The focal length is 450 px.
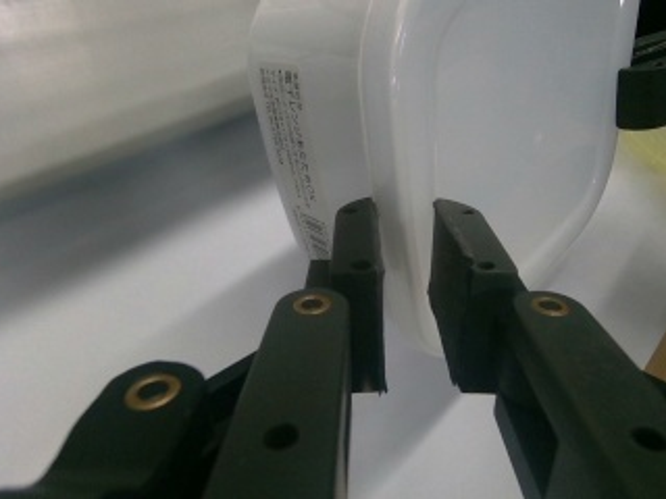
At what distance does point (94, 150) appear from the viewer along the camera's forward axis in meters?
0.197

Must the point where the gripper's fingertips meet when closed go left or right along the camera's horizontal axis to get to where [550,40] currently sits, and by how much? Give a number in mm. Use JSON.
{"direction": "right", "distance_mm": 53}

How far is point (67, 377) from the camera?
166 millimetres

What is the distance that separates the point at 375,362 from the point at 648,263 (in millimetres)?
274

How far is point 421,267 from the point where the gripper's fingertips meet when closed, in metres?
0.008

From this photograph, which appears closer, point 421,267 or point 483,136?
point 421,267

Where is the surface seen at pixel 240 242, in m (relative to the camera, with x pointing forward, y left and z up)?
(0.210, 0.041, 0.003)

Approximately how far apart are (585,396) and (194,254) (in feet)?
0.571

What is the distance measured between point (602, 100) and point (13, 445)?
0.242m

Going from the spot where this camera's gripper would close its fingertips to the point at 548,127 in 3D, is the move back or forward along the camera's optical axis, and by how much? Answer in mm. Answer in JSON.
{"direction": "forward", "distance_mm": 53}

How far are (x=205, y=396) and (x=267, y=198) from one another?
0.556 ft

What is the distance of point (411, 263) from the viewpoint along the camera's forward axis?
115mm

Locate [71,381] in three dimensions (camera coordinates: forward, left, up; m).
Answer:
(0.166, 0.091, -0.046)

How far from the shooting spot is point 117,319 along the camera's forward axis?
0.591 ft

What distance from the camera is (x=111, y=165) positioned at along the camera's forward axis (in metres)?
0.208

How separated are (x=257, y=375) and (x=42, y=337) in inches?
5.68

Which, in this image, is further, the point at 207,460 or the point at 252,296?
the point at 252,296

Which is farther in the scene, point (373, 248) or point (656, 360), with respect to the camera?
point (656, 360)

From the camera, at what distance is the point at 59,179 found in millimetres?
194

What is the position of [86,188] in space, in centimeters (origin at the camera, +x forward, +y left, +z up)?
(20.4, 10.5, 2.6)

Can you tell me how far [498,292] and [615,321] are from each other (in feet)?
0.703

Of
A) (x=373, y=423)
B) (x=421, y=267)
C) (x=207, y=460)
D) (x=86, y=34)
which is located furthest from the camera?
(x=86, y=34)

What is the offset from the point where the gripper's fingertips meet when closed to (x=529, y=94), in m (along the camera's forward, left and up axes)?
(0.043, -0.049, 0.057)

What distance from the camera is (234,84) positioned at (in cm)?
23.7

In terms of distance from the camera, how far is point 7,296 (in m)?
0.175

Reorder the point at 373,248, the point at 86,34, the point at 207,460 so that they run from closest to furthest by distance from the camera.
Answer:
1. the point at 207,460
2. the point at 373,248
3. the point at 86,34

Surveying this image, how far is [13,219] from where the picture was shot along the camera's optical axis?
0.189 m
